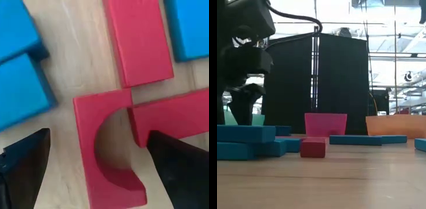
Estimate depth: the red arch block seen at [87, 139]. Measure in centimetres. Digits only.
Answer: 9.1
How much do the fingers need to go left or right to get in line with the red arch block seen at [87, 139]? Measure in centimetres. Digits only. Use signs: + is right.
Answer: -1.0
